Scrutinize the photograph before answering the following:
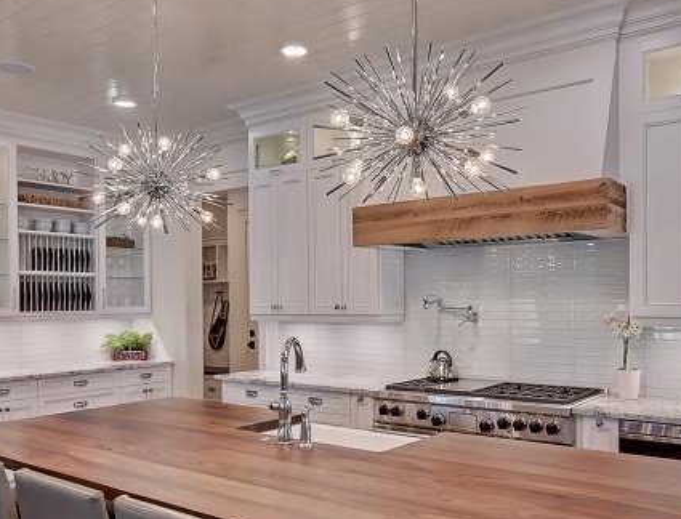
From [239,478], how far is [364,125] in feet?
4.15

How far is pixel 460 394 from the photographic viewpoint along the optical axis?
383cm

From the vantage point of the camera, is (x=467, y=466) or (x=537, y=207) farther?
(x=537, y=207)

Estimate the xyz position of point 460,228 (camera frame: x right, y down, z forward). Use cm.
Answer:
(65, -16, 381)

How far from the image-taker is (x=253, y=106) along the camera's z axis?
17.1ft

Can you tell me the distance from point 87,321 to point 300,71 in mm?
3152

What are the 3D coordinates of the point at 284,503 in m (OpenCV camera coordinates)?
(-0.15, 0.65, 1.81)

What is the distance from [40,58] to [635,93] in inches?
133

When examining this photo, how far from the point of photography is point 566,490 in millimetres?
1932

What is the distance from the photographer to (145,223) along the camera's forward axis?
11.1ft

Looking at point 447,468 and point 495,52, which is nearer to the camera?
point 447,468

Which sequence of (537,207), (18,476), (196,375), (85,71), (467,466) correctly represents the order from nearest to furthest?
(18,476)
(467,466)
(537,207)
(85,71)
(196,375)

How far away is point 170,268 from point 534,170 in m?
3.92

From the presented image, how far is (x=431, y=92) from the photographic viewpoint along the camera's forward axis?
2375mm

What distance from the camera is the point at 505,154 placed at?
3934 millimetres

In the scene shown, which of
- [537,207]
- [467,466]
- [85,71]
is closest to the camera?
[467,466]

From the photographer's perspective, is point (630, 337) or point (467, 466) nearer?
point (467, 466)

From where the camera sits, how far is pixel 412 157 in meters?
2.41

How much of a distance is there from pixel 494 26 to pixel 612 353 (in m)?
1.92

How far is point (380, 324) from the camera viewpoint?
4.88m

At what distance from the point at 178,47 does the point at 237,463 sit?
8.68 ft

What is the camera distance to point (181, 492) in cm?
192

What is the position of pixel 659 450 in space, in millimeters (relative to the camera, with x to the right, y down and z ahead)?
(1507, 912, 3261)
